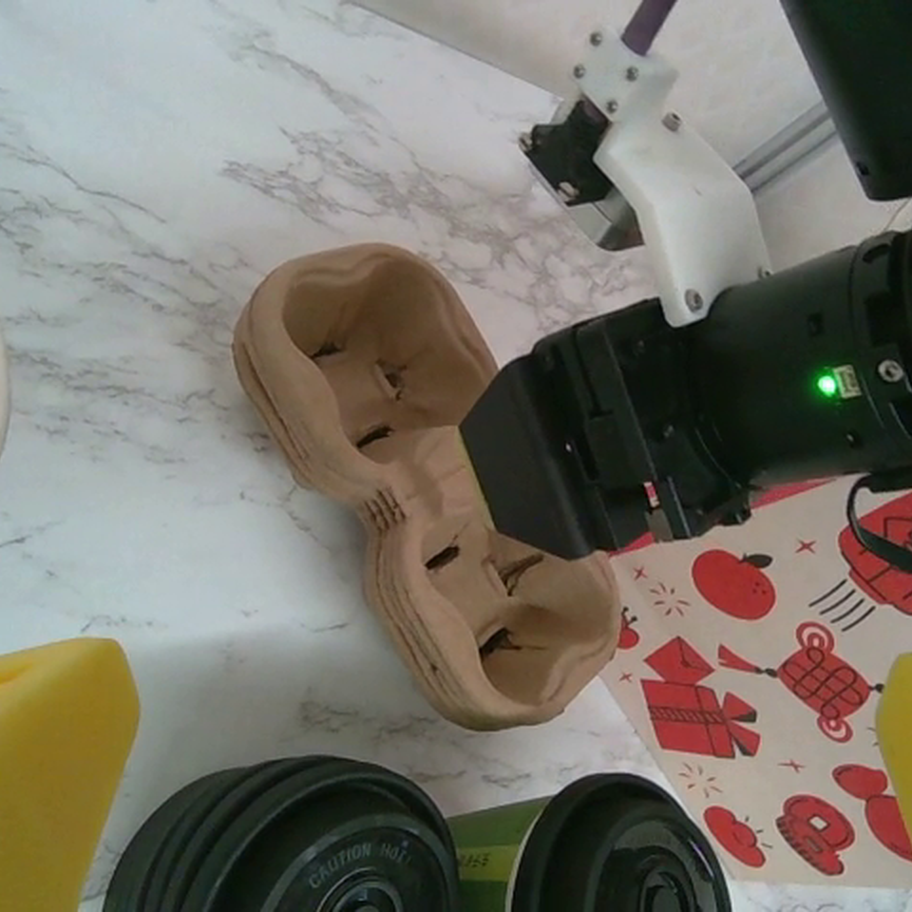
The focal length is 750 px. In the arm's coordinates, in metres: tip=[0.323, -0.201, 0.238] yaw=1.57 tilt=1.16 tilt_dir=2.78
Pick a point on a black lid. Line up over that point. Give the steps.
Black lid: pixel (614, 846)
Spot straight below the gripper: (90, 791)
Error right in the picture ≈ 0.128 m
Error up in the picture ≈ -0.014 m
Picture right, in the arm's axes = (cos(yaw), sin(yaw)) = (cos(1.57), sin(1.57)) = (0.001, 1.000)
Picture up, in the arm's axes = (-sin(yaw), cos(yaw)) = (-1.000, 0.001)
Move = error right * picture right + error up * picture up = 0.128 * (0.001, 1.000) + (-0.014) * (-1.000, 0.001) = (0.014, 0.128) m
New position = tip + move = (0.323, -0.201) + (0.014, 0.128) = (0.337, -0.073) m
Distance to move = sqrt(0.014^2 + 0.128^2) = 0.129 m
Lined up before the move (within 0.02 m)? 0.129 >= 0.02, so no
